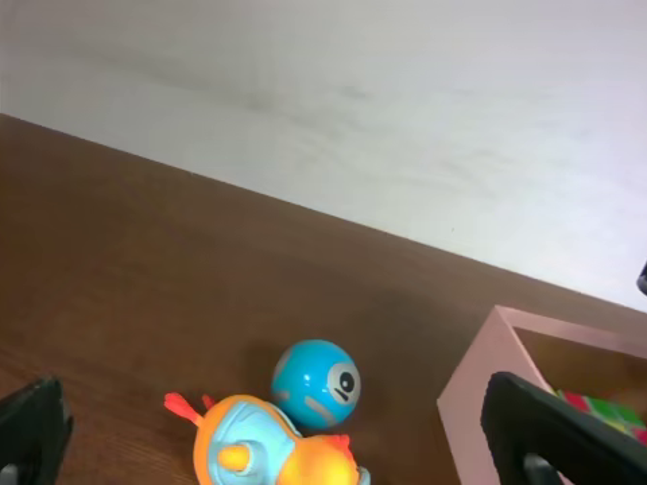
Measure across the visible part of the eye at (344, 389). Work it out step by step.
Actual span: about 2.6 cm
Opposite edges: (344, 363), (344, 404)
Apparent span = 404 - 363 = 41 px
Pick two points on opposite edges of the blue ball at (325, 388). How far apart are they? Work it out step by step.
Actual span: about 5.4 cm
Opposite edges: (278, 365), (354, 403)
Apparent span = sqrt((354 - 278)^2 + (403 - 365)^2) = 85 px
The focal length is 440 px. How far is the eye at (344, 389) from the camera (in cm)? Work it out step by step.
Depth = focal length * actual span / apparent span = 440 * 2.6 / 41 = 27.9 cm
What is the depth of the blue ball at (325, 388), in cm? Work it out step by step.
Depth = focal length * actual span / apparent span = 440 * 5.4 / 85 = 28.0 cm
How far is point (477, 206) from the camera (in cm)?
58.5
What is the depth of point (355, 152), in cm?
58.8
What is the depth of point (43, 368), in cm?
29.5
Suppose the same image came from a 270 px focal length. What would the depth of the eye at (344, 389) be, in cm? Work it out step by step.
Depth = focal length * actual span / apparent span = 270 * 2.6 / 41 = 17.1 cm
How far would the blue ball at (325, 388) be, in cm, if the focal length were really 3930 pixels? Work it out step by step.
Depth = focal length * actual span / apparent span = 3930 * 5.4 / 85 = 249.7 cm
